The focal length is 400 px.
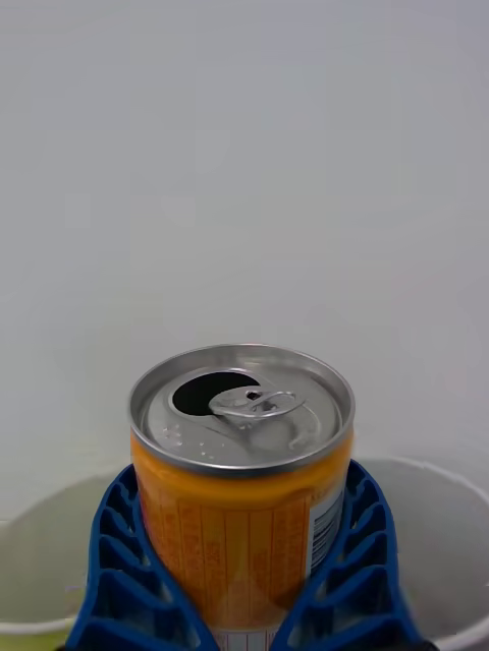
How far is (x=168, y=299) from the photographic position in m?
0.41

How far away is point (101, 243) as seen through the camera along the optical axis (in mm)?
413

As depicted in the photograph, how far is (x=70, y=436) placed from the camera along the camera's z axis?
450mm

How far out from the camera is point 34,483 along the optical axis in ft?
1.56

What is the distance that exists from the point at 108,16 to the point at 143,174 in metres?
0.15

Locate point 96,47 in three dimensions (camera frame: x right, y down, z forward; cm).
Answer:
(-14.2, -27.1, 38.3)

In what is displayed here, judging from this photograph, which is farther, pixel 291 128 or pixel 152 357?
pixel 152 357

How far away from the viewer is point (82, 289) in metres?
0.42

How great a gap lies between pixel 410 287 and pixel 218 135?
229 mm

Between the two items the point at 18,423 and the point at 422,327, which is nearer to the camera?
the point at 422,327

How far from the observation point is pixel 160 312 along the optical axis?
1.348 feet

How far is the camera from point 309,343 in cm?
38.6

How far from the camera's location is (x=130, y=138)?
39.3 centimetres

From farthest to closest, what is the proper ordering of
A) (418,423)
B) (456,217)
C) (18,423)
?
(18,423) → (418,423) → (456,217)

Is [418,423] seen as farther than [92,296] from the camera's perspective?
No

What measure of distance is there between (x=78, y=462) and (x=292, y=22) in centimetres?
49.9

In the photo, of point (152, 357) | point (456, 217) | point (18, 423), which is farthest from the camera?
point (18, 423)

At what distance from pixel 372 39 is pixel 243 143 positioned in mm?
140

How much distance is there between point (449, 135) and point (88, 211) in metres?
0.35

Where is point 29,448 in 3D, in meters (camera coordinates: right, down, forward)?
(-0.253, 0.144, 0.468)

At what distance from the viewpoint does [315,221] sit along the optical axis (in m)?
0.37

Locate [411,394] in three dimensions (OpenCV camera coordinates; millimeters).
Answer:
(156, 63, 371)

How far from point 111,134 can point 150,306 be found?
176 millimetres
